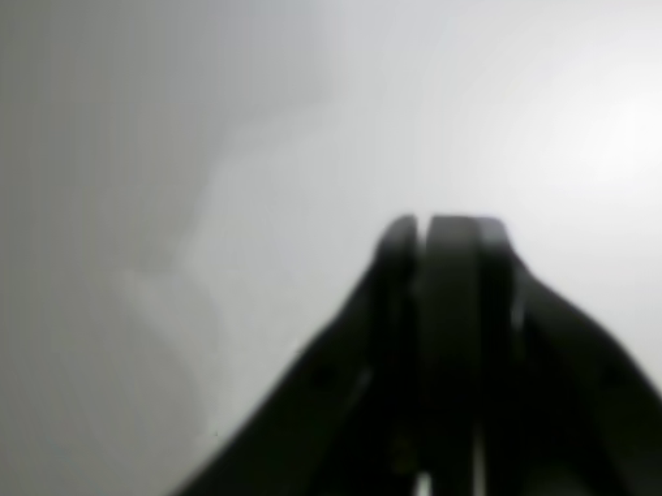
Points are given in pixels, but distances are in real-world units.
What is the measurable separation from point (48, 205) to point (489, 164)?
115mm

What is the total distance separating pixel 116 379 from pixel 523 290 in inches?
4.56

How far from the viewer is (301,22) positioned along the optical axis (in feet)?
0.628

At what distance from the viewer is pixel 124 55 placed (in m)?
0.177

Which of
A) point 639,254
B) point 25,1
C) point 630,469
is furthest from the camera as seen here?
point 639,254

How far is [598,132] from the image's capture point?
0.225m

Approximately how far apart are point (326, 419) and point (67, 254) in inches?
4.52

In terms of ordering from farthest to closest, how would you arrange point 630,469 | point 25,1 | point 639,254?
point 639,254 > point 25,1 > point 630,469

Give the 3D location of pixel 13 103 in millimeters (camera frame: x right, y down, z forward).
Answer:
(-66, -30, 173)

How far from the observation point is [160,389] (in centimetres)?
18.0

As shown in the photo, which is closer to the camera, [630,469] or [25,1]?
[630,469]

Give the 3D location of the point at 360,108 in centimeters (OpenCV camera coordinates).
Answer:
(0.9, -3.7, 19.7)

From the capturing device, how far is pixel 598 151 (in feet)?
0.740

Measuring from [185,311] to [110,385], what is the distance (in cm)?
2.4

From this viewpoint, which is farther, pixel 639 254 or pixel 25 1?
pixel 639 254

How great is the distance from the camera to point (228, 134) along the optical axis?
0.606 ft

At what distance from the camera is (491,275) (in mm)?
93

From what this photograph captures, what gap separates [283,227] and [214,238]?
0.057 feet

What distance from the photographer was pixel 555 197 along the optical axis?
21.9 cm

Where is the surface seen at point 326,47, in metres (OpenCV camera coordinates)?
(0.000, -0.051, 0.194)

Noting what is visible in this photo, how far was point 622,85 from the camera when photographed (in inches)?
9.01

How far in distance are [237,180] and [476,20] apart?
0.276 feet
